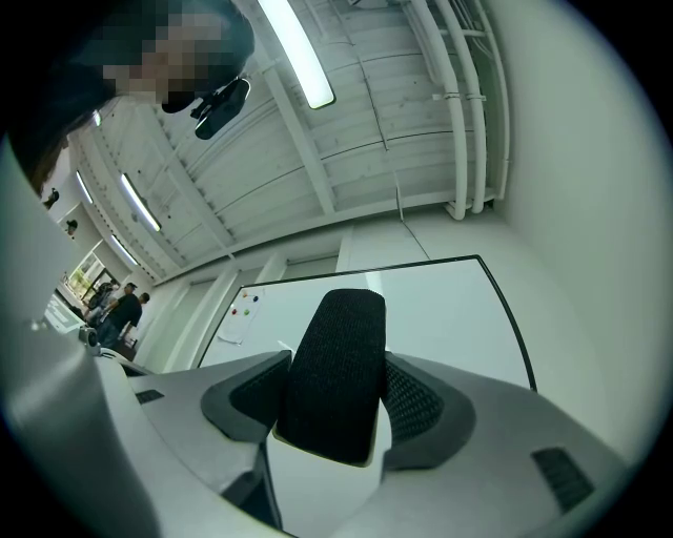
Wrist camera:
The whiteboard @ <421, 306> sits 45.4cm from the camera.
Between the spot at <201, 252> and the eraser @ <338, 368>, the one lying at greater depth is the spot at <201, 252>.
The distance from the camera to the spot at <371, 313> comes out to 11.0cm.
